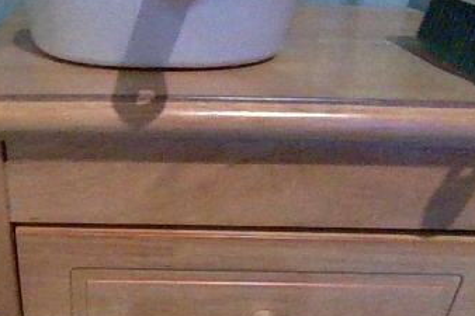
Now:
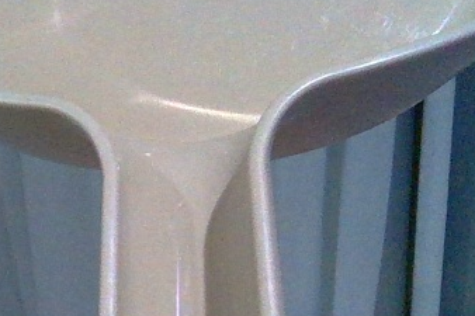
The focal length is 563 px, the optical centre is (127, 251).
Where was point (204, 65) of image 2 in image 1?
out of view
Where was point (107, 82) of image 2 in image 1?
out of view
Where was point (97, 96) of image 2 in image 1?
out of view
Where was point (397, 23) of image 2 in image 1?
out of view
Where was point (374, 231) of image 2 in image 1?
out of view
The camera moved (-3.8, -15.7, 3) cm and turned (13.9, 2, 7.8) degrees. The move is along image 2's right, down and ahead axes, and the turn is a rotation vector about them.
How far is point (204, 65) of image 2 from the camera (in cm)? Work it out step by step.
Match in image 1: out of view, so can't triangulate
Depth ≈ 17.2 cm
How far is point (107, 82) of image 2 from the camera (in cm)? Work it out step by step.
Match in image 1: out of view, so can't triangulate
Depth ≈ 17.6 cm
